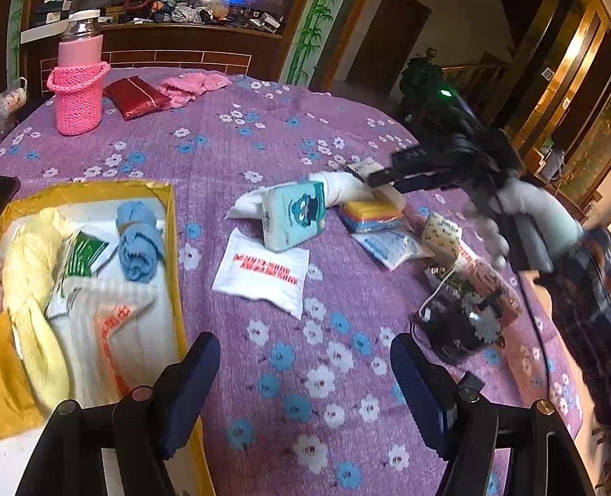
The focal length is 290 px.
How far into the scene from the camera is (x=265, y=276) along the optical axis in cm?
23.7

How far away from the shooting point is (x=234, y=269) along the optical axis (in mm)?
233

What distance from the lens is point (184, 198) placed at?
0.275 m

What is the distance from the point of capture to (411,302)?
28.6 centimetres

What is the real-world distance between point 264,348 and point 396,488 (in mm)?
152

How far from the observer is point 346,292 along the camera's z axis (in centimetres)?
26.6

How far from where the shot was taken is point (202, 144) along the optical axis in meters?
0.353

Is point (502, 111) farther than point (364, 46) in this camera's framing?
No

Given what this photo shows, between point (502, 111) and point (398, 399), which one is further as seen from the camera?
point (502, 111)

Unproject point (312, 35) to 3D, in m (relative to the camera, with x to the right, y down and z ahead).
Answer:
(0.032, -1.020, 1.094)

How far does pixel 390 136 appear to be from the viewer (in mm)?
642

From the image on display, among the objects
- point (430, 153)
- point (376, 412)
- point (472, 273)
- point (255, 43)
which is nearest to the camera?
point (376, 412)

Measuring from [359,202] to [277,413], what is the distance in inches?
9.87

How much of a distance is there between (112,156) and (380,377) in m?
0.388

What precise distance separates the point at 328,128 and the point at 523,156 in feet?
6.843

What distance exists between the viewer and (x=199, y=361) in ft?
0.297

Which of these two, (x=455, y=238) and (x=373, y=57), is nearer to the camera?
(x=455, y=238)

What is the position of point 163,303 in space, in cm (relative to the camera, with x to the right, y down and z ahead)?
(-10.7, 4.1, 19.5)

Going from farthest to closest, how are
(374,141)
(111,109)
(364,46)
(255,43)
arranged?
1. (364,46)
2. (255,43)
3. (374,141)
4. (111,109)

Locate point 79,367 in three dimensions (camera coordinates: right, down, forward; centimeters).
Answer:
(-15.4, 7.9, 13.6)

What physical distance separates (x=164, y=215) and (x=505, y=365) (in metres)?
0.400

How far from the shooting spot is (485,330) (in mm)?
218

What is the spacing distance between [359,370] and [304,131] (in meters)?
0.409
